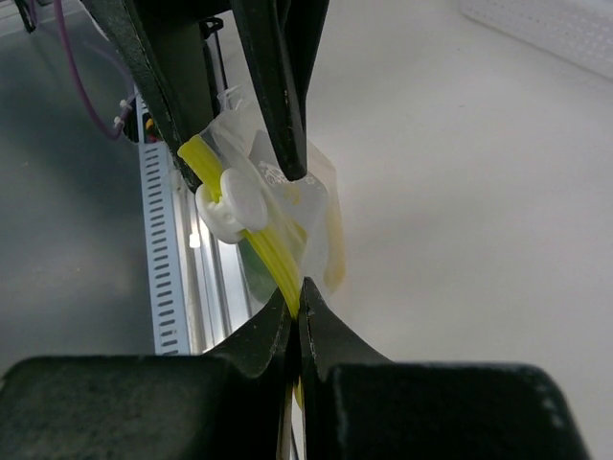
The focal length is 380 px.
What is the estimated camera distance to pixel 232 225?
0.105m

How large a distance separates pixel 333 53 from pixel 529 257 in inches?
13.67

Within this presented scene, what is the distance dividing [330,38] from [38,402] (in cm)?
55.4

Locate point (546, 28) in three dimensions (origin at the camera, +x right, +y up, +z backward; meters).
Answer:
(0.263, 0.224, -0.406)

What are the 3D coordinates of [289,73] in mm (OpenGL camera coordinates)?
(-5, 46, -107)

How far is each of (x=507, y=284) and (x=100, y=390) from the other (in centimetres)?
40.2

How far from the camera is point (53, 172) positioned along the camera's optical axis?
1.677ft

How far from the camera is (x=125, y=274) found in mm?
443

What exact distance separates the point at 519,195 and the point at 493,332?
0.148 metres

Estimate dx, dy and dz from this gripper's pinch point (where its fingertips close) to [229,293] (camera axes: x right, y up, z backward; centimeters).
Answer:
(-8.1, -4.6, -26.5)

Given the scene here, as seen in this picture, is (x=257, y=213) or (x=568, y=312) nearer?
(x=257, y=213)

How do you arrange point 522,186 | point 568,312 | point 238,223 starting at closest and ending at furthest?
point 238,223, point 568,312, point 522,186

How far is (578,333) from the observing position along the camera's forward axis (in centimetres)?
34.5

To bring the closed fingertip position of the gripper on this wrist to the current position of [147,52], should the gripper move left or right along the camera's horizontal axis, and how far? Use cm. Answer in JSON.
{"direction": "left", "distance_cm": 3.5}

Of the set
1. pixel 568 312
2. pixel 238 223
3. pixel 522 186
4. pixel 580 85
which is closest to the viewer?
pixel 238 223

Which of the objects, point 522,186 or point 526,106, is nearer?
point 522,186

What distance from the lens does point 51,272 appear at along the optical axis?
0.460 meters

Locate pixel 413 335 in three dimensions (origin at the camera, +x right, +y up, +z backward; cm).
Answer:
(10.5, -10.1, -36.9)

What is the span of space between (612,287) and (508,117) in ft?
0.679

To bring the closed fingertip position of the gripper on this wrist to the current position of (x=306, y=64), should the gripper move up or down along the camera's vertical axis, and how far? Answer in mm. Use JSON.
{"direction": "up", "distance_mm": 76}

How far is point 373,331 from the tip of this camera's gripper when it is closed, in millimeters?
251

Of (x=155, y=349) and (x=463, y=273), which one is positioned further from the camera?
(x=155, y=349)

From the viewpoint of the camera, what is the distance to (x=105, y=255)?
45.5 cm

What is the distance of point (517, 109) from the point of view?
1.402 ft

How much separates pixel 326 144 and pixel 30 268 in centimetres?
40.1

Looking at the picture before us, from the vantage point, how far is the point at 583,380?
33.2 centimetres

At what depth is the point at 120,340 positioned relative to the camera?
41.7 cm
